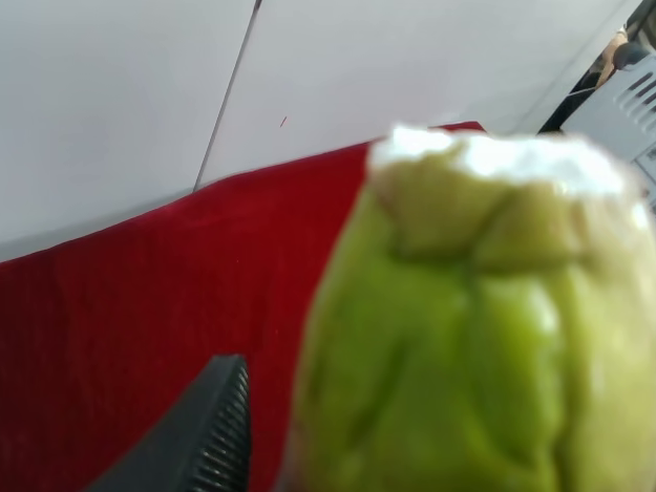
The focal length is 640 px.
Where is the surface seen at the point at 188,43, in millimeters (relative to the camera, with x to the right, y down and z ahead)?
(-75, -109, 348)

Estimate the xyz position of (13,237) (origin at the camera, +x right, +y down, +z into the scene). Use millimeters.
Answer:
(-189, -5, 388)

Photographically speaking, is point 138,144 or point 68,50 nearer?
point 68,50

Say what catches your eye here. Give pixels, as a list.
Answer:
- yellow-green stem (474, 340)

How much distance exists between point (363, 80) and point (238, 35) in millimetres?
142

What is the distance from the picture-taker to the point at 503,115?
697mm

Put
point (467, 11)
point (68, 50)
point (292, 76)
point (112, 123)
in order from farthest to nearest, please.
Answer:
point (467, 11) → point (292, 76) → point (112, 123) → point (68, 50)

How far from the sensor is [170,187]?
445 millimetres

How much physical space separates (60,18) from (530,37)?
0.436m

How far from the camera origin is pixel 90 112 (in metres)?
0.346

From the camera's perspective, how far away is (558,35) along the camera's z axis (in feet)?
2.029

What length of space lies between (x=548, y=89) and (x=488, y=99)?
4.32 inches

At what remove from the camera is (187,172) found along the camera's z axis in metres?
0.444

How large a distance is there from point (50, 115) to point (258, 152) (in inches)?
6.73

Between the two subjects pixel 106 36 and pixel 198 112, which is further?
pixel 198 112

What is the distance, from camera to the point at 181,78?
0.365 meters

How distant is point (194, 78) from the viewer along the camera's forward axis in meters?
0.372

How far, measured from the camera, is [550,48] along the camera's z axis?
63.1cm
